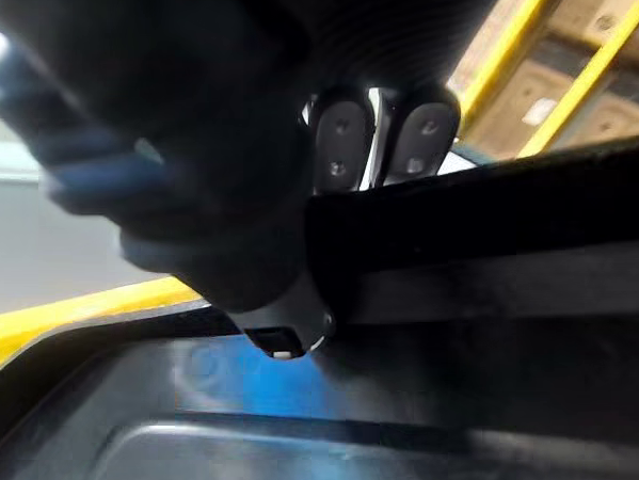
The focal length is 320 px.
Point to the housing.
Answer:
(398, 410)

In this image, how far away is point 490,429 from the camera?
100 mm

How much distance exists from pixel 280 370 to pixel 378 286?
5.5 centimetres

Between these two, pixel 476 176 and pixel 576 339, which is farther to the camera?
pixel 576 339

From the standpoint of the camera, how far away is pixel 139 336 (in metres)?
0.166

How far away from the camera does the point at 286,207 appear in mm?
67

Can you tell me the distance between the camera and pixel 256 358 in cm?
14.1

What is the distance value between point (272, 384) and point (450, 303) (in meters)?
0.077

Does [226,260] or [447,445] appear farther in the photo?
[447,445]

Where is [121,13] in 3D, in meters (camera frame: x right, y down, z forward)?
(-0.022, -0.025, 0.036)

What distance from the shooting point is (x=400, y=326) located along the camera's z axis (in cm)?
12.9

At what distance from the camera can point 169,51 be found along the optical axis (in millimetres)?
39

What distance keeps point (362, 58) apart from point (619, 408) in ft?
0.389

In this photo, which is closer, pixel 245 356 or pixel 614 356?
pixel 614 356

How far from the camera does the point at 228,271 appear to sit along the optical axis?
0.228ft

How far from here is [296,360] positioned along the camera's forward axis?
13.3cm

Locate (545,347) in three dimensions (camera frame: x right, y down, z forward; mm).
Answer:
(75, 36, 110)

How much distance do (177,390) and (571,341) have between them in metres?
0.160
